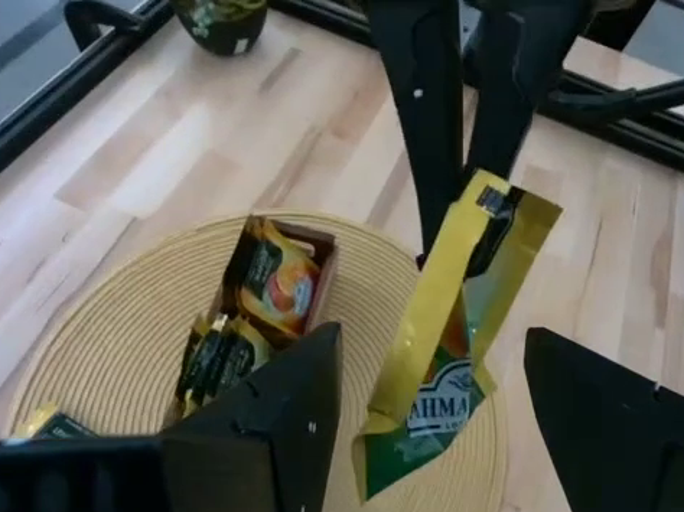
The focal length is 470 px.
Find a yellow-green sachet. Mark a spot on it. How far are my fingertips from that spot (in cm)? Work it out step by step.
Where the fingertips would meet: pixel (441, 345), depth ≈ 11.0 cm
Yellow-green sachet: pixel (433, 384), depth ≈ 10.4 cm
Forward = object depth − fingertip depth = 10.4 − 11.0 = -0.6 cm
Right of the fingertips ≈ -0.2 cm
Down from the fingertips ≈ 0.8 cm
Distance = √(forward² + right² + down²) = √((-0.6)² + (-0.2)² + 0.8²) = 1.0 cm
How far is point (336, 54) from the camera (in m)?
0.557
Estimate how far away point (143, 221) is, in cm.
41.8
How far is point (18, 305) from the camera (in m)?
0.368
